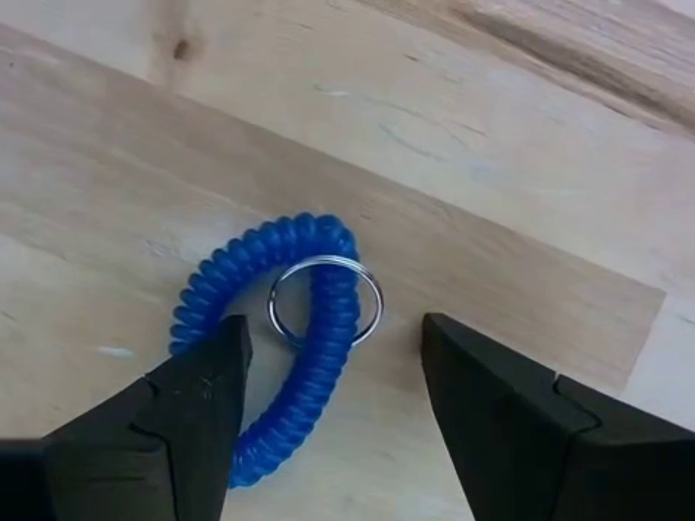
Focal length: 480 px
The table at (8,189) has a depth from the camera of 10.3 cm.
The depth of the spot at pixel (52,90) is 10.2 cm.
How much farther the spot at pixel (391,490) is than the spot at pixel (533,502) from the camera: 4.8 cm.
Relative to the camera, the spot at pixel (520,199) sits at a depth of 11.5 cm.
